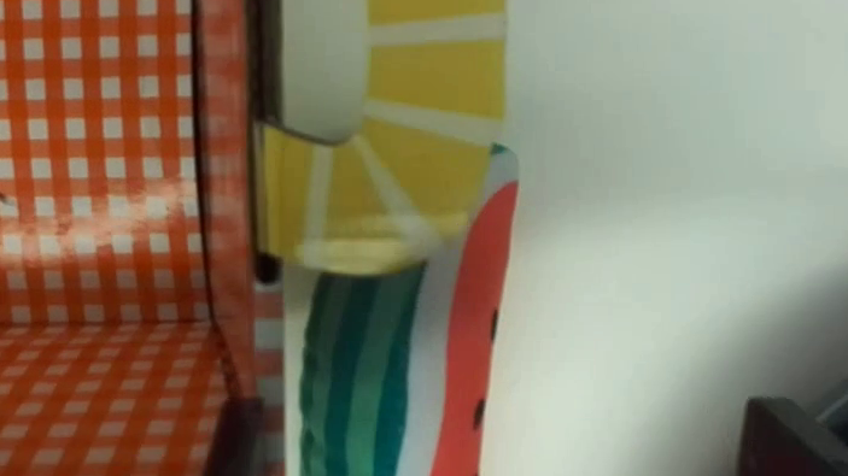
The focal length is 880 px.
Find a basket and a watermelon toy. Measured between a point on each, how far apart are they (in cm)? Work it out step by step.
Basket: at (15, 111), depth ≈ 24.6 cm
Watermelon toy: at (401, 328), depth ≈ 20.4 cm
Gap in the image plane ≈ 12.0 cm
Depth gap = 24.6 − 20.4 = 4.2 cm
Straight-line distance = √(gap in the image plane² + depth gap²) = √(12.0² + 4.2²) = 12.7 cm
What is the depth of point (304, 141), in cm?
14.8
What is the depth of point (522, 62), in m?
0.24
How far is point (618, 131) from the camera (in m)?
0.25
